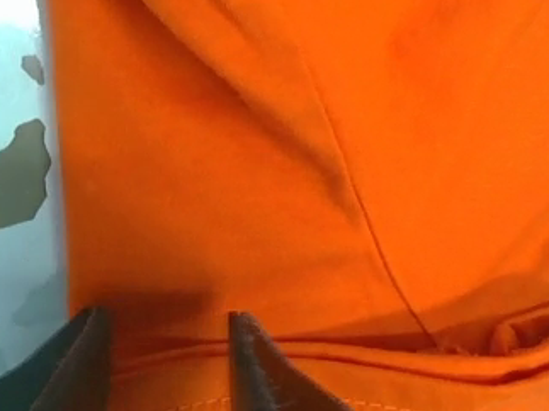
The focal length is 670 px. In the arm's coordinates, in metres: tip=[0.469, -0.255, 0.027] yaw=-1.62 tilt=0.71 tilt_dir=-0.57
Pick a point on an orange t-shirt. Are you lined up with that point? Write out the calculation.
Orange t-shirt: at (390, 63)
Spot straight below the gripper: (158, 313)
Error right in the image ≈ 0.060 m
Error up in the image ≈ 0.057 m
Image right, in the arm's axes = (cos(yaw), sin(yaw)) = (cos(-1.62), sin(-1.62)) = (-0.049, -0.999)
Image up, in the arm's axes = (-sin(yaw), cos(yaw)) = (0.999, -0.049)
Move = error right · image right + error up · image up = 0.060 · (-0.049, -0.999) + 0.057 · (0.999, -0.049) = (0.054, -0.063) m
New position = tip + move = (0.469, -0.255) + (0.054, -0.063) = (0.523, -0.318) m
Length of the move = √(0.054² + (-0.063)²) = 0.083 m
Lined up (within 0.02 m)? 0.083 ≥ 0.02, so no
